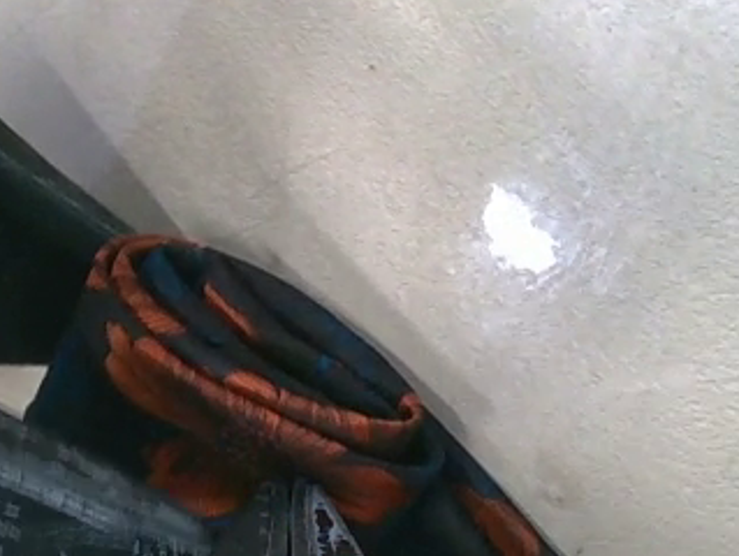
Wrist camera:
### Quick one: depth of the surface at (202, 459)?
The camera depth at the surface at (202, 459) is 0.134 metres.

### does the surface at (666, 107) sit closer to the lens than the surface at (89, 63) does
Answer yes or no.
Yes

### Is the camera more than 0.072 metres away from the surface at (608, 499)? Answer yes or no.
Yes

